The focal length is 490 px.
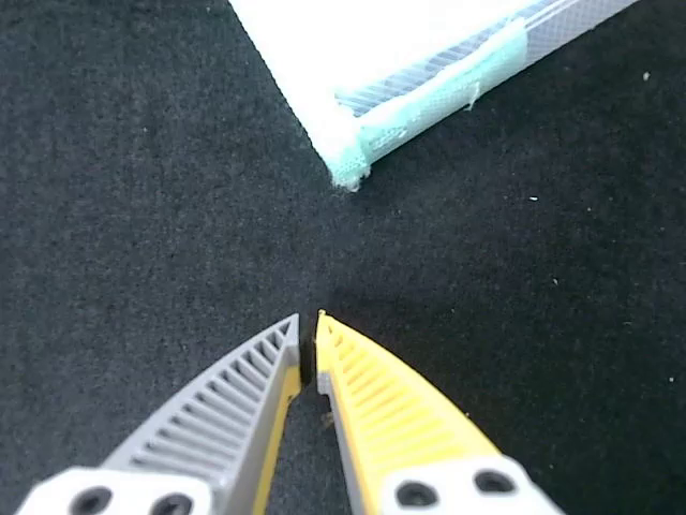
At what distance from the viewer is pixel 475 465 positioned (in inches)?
3.00

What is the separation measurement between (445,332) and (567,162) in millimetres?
59

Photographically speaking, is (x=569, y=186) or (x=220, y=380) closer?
(x=220, y=380)

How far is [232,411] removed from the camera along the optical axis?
0.306 ft

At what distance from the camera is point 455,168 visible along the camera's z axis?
140 millimetres

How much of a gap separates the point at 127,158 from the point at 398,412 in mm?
108

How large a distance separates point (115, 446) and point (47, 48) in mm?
121

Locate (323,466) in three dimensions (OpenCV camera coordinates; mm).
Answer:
(-2, 59, 134)

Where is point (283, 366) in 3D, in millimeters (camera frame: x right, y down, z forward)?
(-11, 26, 109)

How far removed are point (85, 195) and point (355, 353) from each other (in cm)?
9.4

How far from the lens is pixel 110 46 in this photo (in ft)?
0.493

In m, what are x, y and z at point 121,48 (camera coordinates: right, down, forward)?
(-0.064, -0.062, 0.150)

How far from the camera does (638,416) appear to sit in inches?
5.15

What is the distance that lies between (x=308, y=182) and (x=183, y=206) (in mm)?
37

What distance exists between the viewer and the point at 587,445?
0.131 m

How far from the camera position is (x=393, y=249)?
13.9cm

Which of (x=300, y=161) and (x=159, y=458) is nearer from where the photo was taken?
(x=159, y=458)

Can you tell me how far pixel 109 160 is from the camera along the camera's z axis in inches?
5.76

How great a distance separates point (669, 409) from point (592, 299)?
0.035 meters

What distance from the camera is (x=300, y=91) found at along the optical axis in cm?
12.4

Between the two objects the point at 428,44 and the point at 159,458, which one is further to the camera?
the point at 428,44
